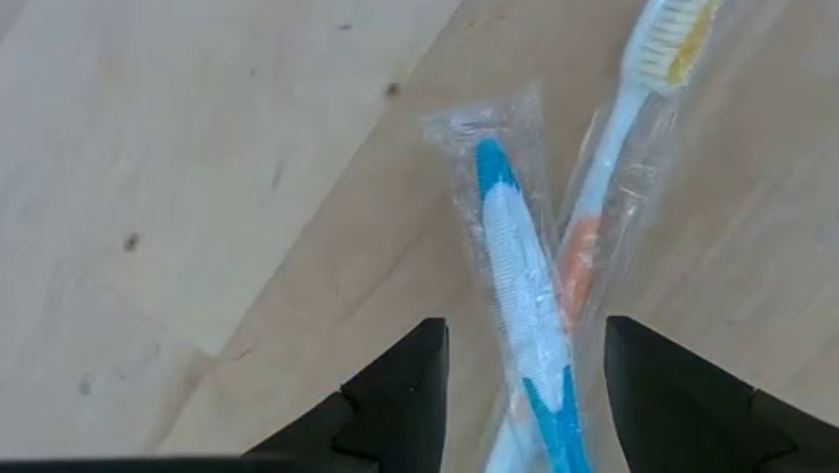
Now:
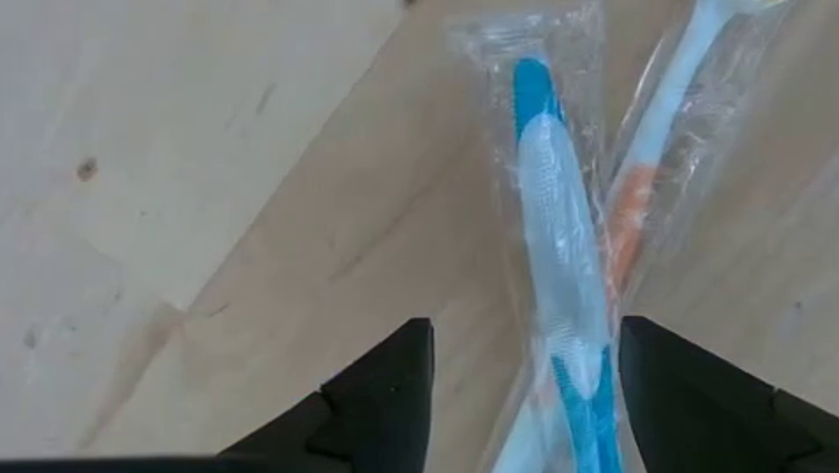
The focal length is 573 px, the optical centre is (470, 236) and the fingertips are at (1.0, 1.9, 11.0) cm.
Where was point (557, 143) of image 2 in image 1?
[513, 205]
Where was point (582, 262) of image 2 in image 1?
[539, 299]
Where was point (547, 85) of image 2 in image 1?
[502, 160]
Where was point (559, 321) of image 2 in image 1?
[527, 348]
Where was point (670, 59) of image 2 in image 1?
[603, 131]
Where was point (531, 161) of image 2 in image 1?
[493, 220]
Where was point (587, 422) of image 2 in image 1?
[555, 431]
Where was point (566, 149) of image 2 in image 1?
[521, 209]
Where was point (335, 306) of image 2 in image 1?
[341, 344]
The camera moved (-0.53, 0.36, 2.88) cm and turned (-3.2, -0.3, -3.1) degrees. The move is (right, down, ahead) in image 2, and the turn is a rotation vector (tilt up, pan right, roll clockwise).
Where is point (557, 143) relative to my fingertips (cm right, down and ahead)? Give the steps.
Same point in image 1: (513, 205)
Lens distortion: small
Without the rotation = (513, 205) rotated by (3.2, 0.3, 3.1) degrees = (519, 175)
Disparity in x = 519 - 557 = -38 px
Pixels from centre = 519 - 470 = 49 px
Depth = (focal length * move right - pixels from centre * move ahead) / disparity = (573 * (-0.53) - 49 * 2.88) / (-38) = (-303.69 - 141.12) / (-38) = -444.81 / (-38) = 11.7 cm
Right of the camera = (x - centre x) * depth / focal length = (557 - 470) * 11.7 / 573 = 1.8 cm
Down from the camera = (y - centre y) * depth / focal length = (143 - 236) * 11.7 / 573 = -1.9 cm
Offset = (right, down, depth) - fingertips = (1.8, -1.9, 11.7) - (1.0, 1.9, 11.0) = (0.8, -3.8, 0.7) cm
Between the fingers? no
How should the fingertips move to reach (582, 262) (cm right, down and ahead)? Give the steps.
Same point in image 1: (539, 299)
Lens distortion: small
Without the rotation = (539, 299) rotated by (3.2, 0.3, 3.1) degrees = (539, 271)
Disparity in x = 539 - 582 = -43 px
Pixels from centre = 539 - 470 = 69 px
Depth = (focal length * move right - pixels from centre * move ahead) / disparity = (573 * (-0.53) - 69 * 2.88) / (-43) = (-303.69 - 198.72) / (-43) = -502.41 / (-43) = 11.7 cm
Right of the camera = (x - centre x) * depth / focal length = (582 - 470) * 11.7 / 573 = 2.3 cm
Down from the camera = (y - centre y) * depth / focal length = (262 - 236) * 11.7 / 573 = 0.5 cm
Offset = (right, down, depth) - fingertips = (2.3, 0.5, 11.7) - (1.0, 1.9, 11.0) = (1.3, -1.4, 0.7) cm
Between the fingers? maybe
